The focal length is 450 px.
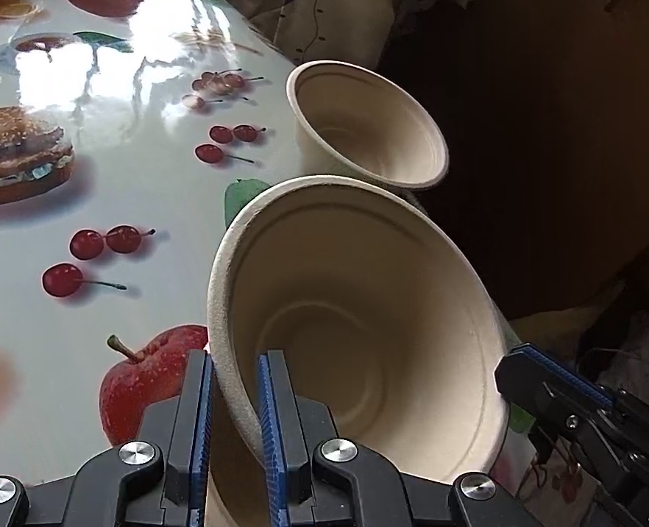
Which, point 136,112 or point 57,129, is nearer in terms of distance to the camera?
point 57,129

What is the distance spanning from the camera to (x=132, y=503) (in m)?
0.07

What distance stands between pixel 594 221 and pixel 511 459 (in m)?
0.70

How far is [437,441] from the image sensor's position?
168 millimetres

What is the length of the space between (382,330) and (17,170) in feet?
0.69

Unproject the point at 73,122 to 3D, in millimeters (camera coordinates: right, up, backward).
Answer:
(-156, 90, -244)

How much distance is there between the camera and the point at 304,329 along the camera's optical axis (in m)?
0.19

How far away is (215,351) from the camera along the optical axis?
4.57 inches

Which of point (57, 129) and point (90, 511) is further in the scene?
point (57, 129)

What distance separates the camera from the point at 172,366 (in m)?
0.20

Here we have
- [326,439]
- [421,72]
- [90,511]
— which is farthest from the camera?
[421,72]

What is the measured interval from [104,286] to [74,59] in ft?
0.66

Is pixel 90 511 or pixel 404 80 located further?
pixel 404 80

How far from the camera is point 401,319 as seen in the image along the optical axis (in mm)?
202

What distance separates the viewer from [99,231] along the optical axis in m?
0.21

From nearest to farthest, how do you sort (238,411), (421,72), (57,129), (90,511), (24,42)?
(90,511)
(238,411)
(57,129)
(24,42)
(421,72)

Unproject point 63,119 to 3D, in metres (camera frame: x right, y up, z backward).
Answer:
(-0.162, 0.092, -0.242)

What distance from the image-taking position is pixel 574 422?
140mm

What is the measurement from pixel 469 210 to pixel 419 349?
0.85 meters

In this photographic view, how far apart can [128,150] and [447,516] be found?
26.1 cm

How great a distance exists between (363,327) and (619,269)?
32.51 inches

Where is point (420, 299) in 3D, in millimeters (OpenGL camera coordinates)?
(43, -16, -199)

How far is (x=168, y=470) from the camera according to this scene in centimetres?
7.3
